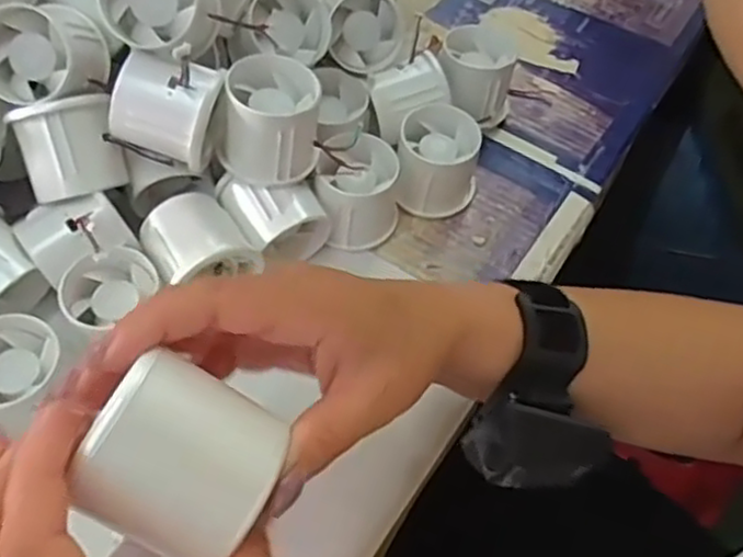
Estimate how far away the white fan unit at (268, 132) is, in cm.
42.0
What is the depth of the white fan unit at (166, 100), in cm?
41.0
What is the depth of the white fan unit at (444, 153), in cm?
48.4
